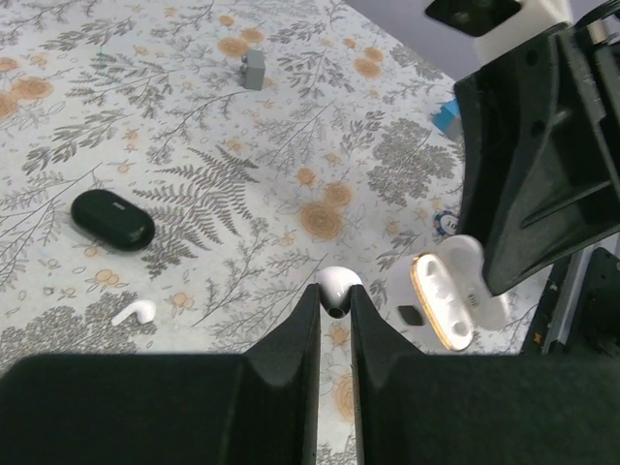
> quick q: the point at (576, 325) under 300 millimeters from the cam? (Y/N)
N
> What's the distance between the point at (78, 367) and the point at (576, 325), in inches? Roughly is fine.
20 inches
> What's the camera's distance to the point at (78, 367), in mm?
35 millimeters
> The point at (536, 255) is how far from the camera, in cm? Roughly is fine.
19 centimeters
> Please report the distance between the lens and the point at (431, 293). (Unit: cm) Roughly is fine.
20 centimeters
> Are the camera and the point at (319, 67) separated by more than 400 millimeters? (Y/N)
Y
